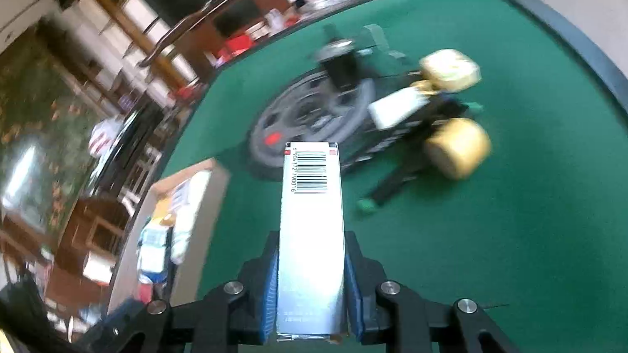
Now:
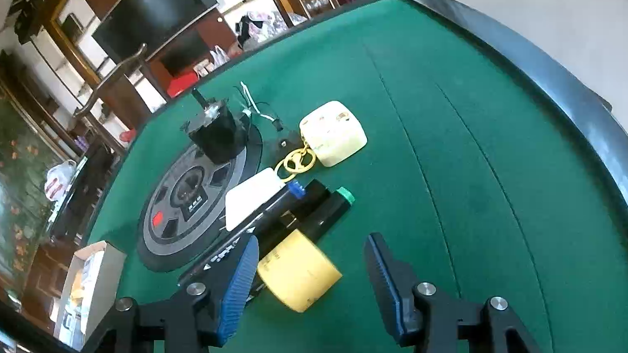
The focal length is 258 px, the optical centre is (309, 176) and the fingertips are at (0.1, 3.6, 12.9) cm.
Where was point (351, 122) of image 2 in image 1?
[470, 63]
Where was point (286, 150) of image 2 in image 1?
[415, 79]
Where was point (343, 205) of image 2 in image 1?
[476, 113]
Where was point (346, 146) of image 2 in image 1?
[467, 78]
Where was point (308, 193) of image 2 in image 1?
[450, 103]
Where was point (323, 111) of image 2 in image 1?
[440, 55]
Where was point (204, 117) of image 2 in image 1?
[333, 50]
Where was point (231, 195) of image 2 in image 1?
[375, 105]
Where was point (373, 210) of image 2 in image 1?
[494, 120]
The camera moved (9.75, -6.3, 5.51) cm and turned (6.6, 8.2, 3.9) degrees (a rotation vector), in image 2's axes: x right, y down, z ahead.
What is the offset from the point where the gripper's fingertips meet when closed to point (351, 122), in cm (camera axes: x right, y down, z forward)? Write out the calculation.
In image 1: (470, 63)
Lens distortion: too large to triangulate
Depth ≈ 20.5 cm
Right of the camera = (x − centre x) × depth / focal length = (351 − 309) × 20.5 / 258 = 3.3 cm
Down from the camera = (y − centre y) × depth / focal length = (122 − 176) × 20.5 / 258 = -4.3 cm
From the fingertips = (right, down, depth) − fingertips = (3.3, -4.3, 20.5) − (0.1, 3.6, 12.9) = (3.2, -7.9, 7.6) cm
Would the fingertips close on that exact spot? no
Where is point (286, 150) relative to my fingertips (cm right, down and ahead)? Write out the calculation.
In image 1: (415, 79)
Lens distortion: too large to triangulate
Depth ≈ 23.6 cm
Right of the camera = (x − centre x) × depth / focal length = (286 − 309) × 23.6 / 258 = -2.1 cm
Down from the camera = (y − centre y) × depth / focal length = (150 − 176) × 23.6 / 258 = -2.4 cm
From the fingertips = (right, down, depth) − fingertips = (-2.1, -2.4, 23.6) − (0.1, 3.6, 12.9) = (-2.2, -6.0, 10.7) cm
Would the fingertips close on that exact spot? no
